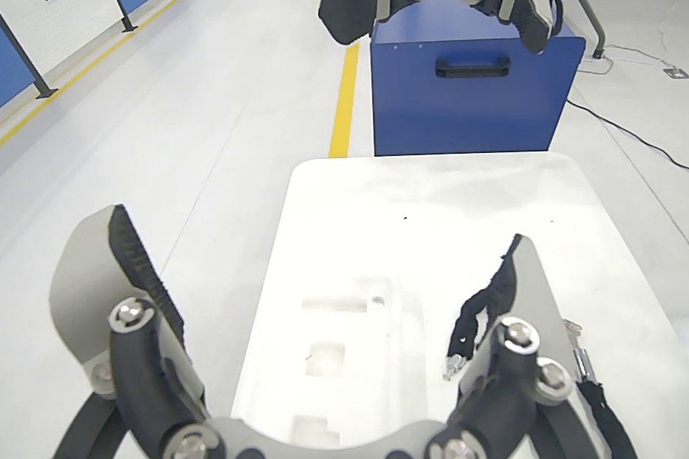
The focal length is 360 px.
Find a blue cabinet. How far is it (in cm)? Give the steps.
Location: (466, 95)
Opposite edges: (371, 78), (576, 72)
Size in the image = sqrt((576 - 371)^2 + (78 - 72)^2) = 205 px
Real size: about 40.5 cm
Depth = focal length * real size / size in the image = 360 * 40.5 / 205 = 71.1 cm
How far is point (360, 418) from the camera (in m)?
0.408
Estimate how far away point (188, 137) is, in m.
2.090
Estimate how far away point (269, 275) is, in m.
0.567
